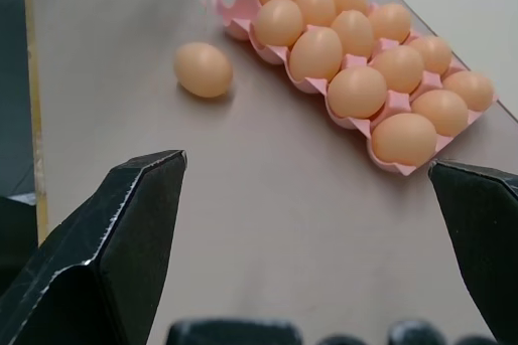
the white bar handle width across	No white bar handle in this image.
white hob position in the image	White hob not visible.
the loose egg grasp width	0.042 m.
